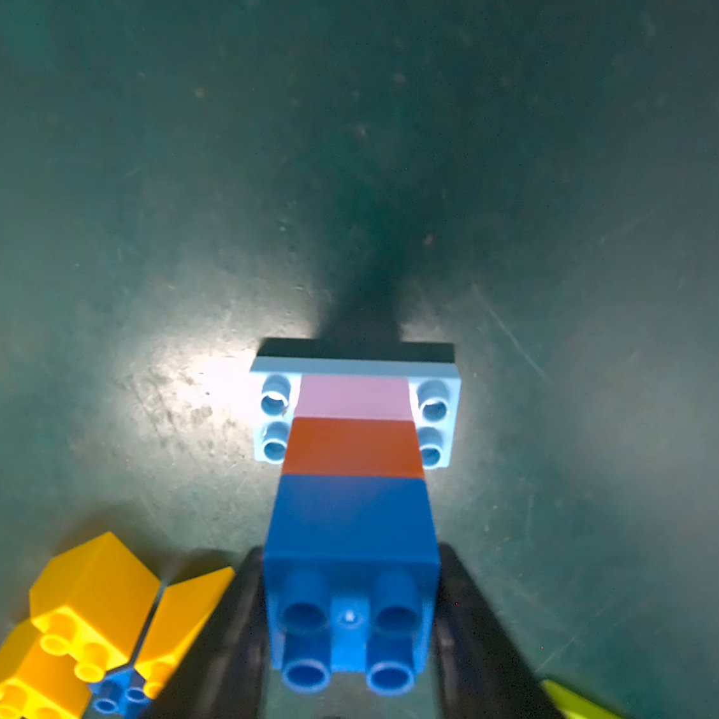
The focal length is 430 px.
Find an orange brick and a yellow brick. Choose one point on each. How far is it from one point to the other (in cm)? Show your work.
Orange brick: pixel (332, 446), depth ≈ 10.2 cm
Yellow brick: pixel (94, 589), depth ≈ 15.4 cm
Offset in the image plane ≈ 10.6 cm
Depth offset = 15.4 - 10.2 = 5.2 cm
Straight-line distance = √(offset in the image plane² + depth offset²) = √(10.6² + 5.2²) = 11.8 cm
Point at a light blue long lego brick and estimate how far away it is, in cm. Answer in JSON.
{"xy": [434, 380], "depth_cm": 12.7}
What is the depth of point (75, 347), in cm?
13.6
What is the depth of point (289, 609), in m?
0.076
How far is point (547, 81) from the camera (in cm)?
10.4
